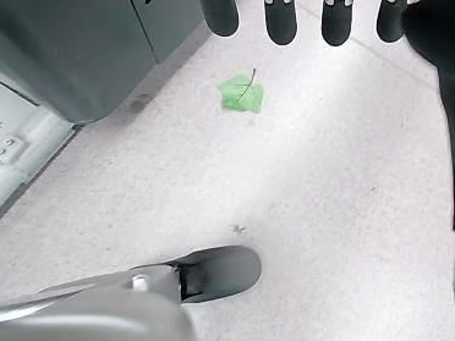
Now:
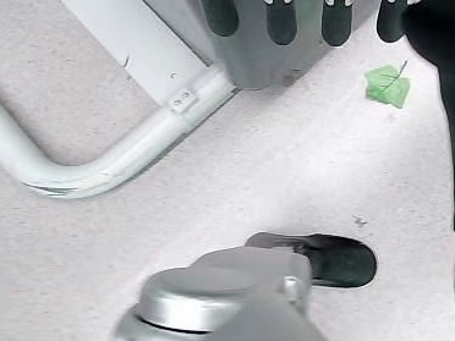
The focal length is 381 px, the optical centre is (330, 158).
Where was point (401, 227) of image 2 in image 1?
[280, 224]
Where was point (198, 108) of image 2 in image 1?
[32, 153]
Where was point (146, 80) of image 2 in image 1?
out of view
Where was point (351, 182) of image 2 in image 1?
[222, 193]
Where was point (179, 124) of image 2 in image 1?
[11, 175]
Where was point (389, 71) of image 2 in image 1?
[241, 80]
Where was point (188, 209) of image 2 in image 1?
[45, 263]
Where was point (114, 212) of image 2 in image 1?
out of view
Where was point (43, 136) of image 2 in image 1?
out of view
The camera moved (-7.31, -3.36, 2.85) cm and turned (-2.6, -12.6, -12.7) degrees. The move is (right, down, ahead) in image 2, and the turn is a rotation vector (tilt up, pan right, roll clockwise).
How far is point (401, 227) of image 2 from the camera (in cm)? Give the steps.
In image 1: (280, 224)
Lens distortion: small
Corrected for the turn = (280, 224) rotated by (2.6, 12.6, 12.7) degrees = (352, 203)
Disparity in x = 352 − 401 = -49 px
Pixels from centre = 352 − 330 = 22 px
Depth = (focal length × move right − pixels from centre × move ahead) ÷ disparity = (381 × (-7.31) − 22 × 2.85) ÷ (-49) = (-2785.11 − 62.7) ÷ (-49) = -2847.81 ÷ (-49) = 58.1 cm
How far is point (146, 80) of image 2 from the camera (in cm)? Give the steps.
In image 1: out of view, so can't triangulate
Estimated depth ≈ 61.4 cm
